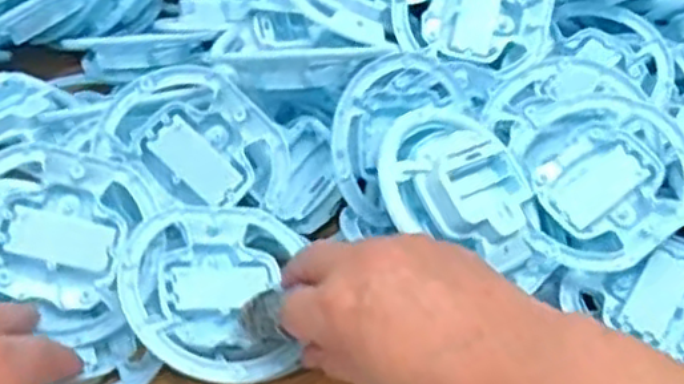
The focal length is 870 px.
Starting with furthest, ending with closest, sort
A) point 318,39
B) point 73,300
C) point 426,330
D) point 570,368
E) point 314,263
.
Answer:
point 318,39 → point 73,300 → point 314,263 → point 426,330 → point 570,368

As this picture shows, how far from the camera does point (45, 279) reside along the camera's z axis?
0.461 metres

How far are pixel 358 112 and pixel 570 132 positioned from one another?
12.6 cm

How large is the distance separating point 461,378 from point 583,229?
173 mm

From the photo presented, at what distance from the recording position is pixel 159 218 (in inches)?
18.36

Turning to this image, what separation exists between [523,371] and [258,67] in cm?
24.6

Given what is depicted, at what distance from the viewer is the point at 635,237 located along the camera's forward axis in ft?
1.532

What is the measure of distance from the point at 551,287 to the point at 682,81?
184 millimetres

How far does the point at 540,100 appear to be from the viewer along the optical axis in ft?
1.742

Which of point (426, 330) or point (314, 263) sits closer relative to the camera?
point (426, 330)

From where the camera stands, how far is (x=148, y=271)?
1.471ft

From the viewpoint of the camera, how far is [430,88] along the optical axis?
525 millimetres

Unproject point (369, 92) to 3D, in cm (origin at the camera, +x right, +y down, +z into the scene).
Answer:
(1.6, -5.8, 50.3)

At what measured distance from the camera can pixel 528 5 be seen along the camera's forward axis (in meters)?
0.574

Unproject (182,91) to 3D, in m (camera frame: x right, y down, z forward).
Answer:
(-0.088, -0.056, 0.488)

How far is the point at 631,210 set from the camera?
487mm

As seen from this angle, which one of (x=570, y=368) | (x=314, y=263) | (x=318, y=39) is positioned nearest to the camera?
(x=570, y=368)

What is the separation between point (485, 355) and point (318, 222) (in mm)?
197

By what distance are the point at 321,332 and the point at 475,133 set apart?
6.26 inches

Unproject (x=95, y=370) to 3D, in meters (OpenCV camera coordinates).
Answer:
(-0.128, 0.093, 0.453)

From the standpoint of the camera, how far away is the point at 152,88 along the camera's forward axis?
0.487 metres

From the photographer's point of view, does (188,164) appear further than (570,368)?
Yes

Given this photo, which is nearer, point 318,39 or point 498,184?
point 498,184
